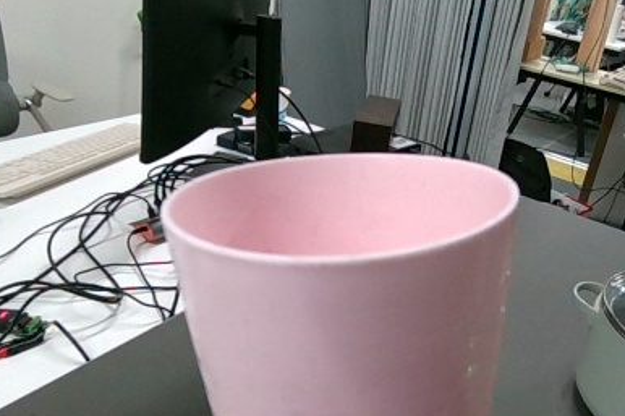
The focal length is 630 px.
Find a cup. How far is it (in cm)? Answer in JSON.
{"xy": [348, 335], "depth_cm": 10.0}
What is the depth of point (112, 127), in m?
1.36
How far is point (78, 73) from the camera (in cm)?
238.6
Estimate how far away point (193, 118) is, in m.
0.99
